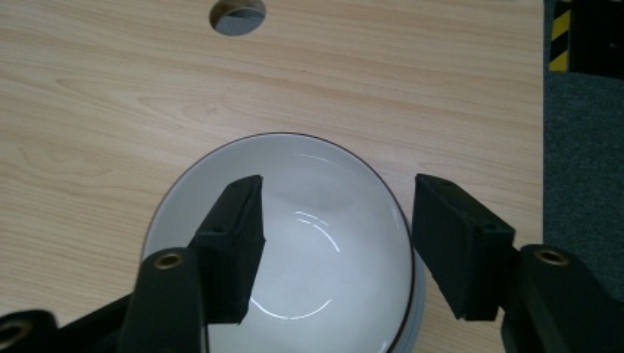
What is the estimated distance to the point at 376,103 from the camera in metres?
0.24

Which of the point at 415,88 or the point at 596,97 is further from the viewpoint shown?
the point at 596,97

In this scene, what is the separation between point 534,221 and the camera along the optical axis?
0.21m

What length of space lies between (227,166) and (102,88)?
17.6 cm

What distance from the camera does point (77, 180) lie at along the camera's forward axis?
0.751 feet

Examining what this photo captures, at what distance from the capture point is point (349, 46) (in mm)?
264

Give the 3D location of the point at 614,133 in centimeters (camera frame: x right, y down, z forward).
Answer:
(94.6, -13.5, 99.3)

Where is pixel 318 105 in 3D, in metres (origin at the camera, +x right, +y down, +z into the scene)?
(0.005, -0.054, 0.245)

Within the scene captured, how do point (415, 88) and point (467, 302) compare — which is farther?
point (415, 88)

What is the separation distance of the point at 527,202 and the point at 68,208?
0.31m

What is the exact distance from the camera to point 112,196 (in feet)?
0.73

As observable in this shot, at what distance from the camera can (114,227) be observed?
8.49 inches

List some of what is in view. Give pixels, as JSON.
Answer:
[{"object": "small white bowl", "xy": [324, 243]}]

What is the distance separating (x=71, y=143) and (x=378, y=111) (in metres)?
0.23

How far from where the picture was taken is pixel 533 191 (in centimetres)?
21.5

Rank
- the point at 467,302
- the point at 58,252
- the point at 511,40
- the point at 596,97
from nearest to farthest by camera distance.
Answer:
the point at 467,302
the point at 58,252
the point at 511,40
the point at 596,97

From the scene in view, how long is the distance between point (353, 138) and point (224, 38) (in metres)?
0.14

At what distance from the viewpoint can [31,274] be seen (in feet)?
0.68
